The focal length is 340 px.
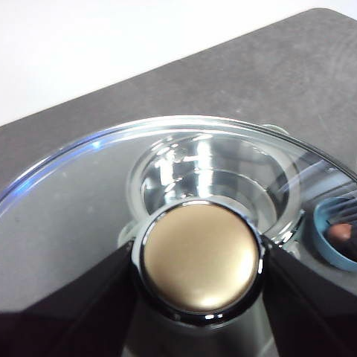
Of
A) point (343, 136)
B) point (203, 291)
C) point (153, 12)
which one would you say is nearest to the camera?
point (203, 291)

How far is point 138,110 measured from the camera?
2.603 feet

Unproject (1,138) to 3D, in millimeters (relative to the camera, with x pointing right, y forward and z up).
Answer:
(-393, 781, 89)

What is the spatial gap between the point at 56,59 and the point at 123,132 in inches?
26.61

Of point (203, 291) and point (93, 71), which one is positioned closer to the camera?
point (203, 291)

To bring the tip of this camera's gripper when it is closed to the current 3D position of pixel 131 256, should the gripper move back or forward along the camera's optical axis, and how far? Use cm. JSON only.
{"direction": "back", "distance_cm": 2.0}

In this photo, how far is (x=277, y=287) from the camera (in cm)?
10.1

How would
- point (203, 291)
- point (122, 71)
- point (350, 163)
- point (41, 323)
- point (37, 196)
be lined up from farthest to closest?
point (122, 71) → point (350, 163) → point (37, 196) → point (203, 291) → point (41, 323)

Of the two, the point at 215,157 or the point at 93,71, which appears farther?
the point at 93,71

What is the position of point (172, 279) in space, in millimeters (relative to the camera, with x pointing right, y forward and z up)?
(-2, 97, -29)

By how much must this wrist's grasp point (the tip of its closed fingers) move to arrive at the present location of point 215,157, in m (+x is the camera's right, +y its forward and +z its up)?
(0.014, 0.064, 0.039)

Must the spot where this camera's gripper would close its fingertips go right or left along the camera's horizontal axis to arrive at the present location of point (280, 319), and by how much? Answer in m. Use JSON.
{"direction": "right", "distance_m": 0.023}

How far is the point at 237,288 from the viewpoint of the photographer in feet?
0.308

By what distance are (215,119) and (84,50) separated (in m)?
0.698

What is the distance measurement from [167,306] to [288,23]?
109.7 cm

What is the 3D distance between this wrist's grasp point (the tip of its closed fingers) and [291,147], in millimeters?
94

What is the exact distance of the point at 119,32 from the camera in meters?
0.813

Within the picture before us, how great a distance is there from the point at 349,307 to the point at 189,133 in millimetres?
134

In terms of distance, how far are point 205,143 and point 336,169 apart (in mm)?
75

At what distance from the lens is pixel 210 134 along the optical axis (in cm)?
19.4

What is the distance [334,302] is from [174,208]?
2.12 inches

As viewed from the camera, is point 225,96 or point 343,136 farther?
point 225,96

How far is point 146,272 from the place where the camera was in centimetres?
9.9

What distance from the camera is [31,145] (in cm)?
75.3

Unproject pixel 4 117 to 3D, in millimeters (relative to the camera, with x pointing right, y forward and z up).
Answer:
(-392, 795, 138)

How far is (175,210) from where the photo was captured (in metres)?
0.110

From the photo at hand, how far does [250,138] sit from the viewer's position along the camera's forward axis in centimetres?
19.3
